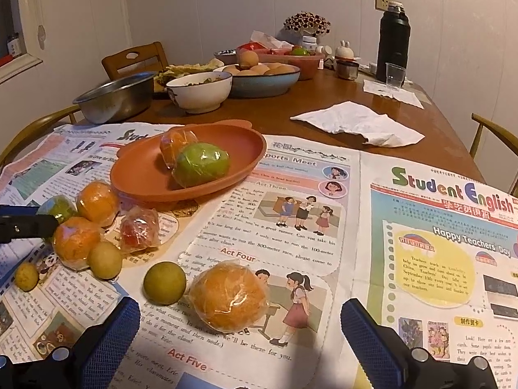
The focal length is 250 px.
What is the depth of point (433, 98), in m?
0.804
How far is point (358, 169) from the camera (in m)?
0.247
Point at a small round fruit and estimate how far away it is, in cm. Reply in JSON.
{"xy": [104, 258], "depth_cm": 15.7}
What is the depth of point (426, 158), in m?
0.269
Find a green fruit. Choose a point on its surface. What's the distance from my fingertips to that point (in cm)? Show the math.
Where the fingertips would meet: pixel (242, 301), depth ~ 12.9 cm
Green fruit: pixel (164, 284), depth ~ 14.0 cm
Forward = object depth - fingertip depth = 14.0 - 12.9 = 1.1 cm
Right of the fingertips ~ -4.5 cm
Down from the fingertips ~ -0.6 cm
Distance = sqrt(forward**2 + right**2 + down**2) = sqrt(1.1**2 + (-4.5)**2 + (-0.6)**2) = 4.7 cm
